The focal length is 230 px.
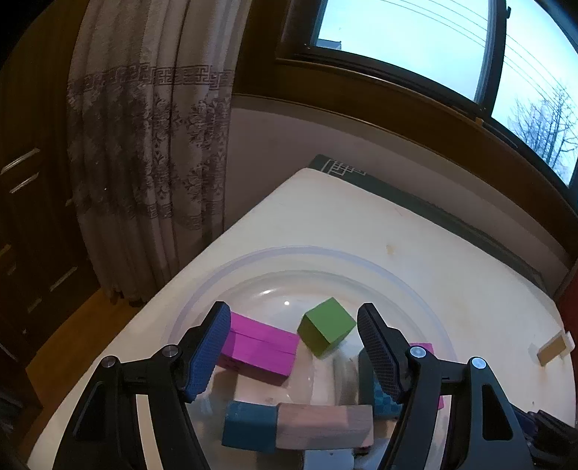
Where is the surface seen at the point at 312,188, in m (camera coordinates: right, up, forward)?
(0.038, 0.077, 0.372)

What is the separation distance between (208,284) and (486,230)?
2.025 ft

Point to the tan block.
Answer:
[552,347]

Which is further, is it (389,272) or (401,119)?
(401,119)

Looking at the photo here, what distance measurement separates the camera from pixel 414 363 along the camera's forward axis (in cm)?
6.3

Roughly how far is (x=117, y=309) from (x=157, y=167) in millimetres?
723

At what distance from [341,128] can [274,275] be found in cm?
40.2

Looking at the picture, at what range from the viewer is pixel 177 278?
0.190 meters

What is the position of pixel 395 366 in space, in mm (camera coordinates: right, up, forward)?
(38, -46, 65)

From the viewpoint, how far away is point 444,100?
1.242 feet

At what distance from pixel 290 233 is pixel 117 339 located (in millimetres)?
216

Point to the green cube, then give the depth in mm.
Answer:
[326, 331], 145 mm

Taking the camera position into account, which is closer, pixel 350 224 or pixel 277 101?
pixel 350 224

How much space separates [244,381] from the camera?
133 millimetres

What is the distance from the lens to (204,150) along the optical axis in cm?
52.0

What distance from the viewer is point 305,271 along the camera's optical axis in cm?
22.5

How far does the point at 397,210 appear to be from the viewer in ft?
1.242

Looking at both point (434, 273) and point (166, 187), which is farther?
point (166, 187)

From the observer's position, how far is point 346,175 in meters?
0.439
